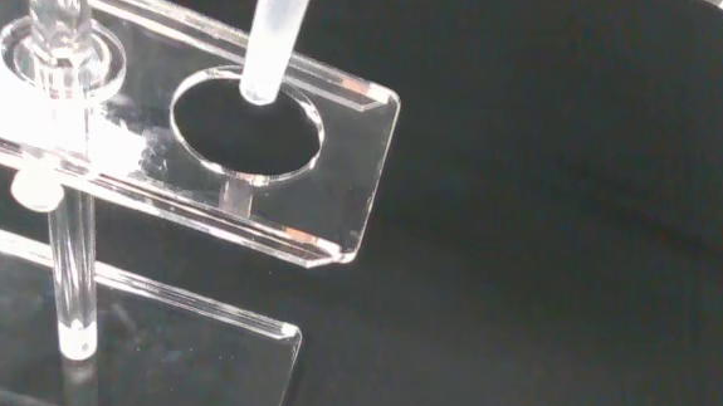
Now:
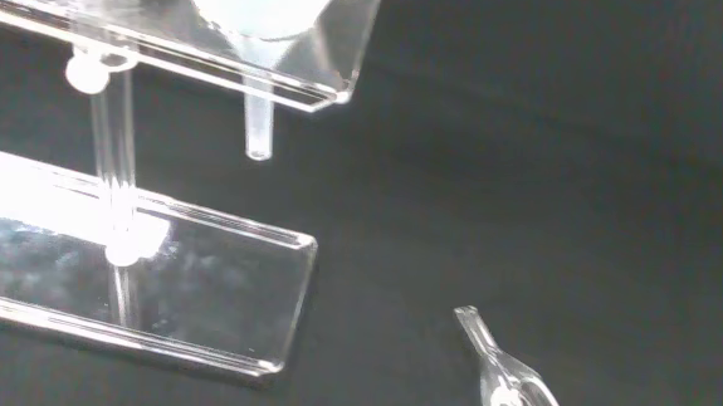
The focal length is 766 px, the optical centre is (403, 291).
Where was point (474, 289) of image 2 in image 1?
[474, 393]
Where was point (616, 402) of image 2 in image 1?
out of view
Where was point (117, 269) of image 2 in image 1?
[71, 363]
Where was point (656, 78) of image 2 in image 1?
[679, 147]
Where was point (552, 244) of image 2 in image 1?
[561, 339]
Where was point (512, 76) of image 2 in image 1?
[526, 138]
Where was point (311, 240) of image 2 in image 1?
[295, 331]
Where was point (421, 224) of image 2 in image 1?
[420, 312]
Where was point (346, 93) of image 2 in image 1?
[353, 254]
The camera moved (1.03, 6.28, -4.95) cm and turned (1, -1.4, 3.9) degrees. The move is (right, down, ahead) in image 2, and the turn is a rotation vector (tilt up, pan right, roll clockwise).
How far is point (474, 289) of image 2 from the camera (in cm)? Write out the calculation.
Match in image 1: (474, 393)
Lens distortion: small
With the camera's turn undone = (474, 393) rotated by (-1, 1.4, -3.9) degrees = (500, 401)
Shift in y = 401 - 289 = 112 px
Pixels from centre = 401 - 291 = 110 px
Depth = (focal length * move down - pixels from centre * move ahead) / shift = (766 * 6.28 - 110 * (-4.95)) / 112 = (4810.48 - (-544.5)) / 112 = 5354.98 / 112 = 47.8 cm
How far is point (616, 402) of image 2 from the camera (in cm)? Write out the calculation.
Match in image 1: out of view, so can't triangulate
Depth by eye ~ 45.9 cm
